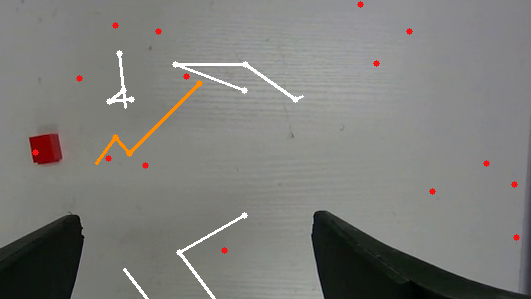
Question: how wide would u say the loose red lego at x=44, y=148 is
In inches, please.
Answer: Approx. 0.8 in.

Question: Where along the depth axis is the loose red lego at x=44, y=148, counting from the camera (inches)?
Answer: Approx. 11.4 in.

